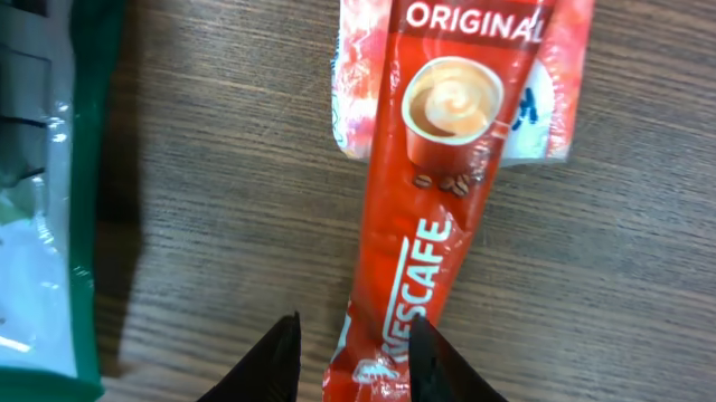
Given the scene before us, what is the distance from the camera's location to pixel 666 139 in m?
0.105

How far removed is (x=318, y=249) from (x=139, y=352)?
74mm

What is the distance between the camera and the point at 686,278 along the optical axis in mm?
115

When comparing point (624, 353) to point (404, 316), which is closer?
point (404, 316)

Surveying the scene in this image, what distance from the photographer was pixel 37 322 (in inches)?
4.19

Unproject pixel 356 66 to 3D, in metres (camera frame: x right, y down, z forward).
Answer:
(0.000, -0.028, 0.077)

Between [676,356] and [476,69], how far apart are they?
0.426ft

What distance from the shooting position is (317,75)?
101mm

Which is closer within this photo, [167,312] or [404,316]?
[404,316]

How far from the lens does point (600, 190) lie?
0.356 feet

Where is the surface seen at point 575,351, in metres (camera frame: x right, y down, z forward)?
(0.075, 0.052, 0.122)

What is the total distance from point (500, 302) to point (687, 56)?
0.286ft

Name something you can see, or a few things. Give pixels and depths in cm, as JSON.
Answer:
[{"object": "coffee stick", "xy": [431, 212], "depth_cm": 8.0}]

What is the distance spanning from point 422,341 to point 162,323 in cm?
9.1

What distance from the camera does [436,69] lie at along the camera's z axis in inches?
2.59

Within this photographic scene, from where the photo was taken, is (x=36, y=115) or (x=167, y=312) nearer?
(x=36, y=115)

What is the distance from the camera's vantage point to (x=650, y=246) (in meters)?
0.113

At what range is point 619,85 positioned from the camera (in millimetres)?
101
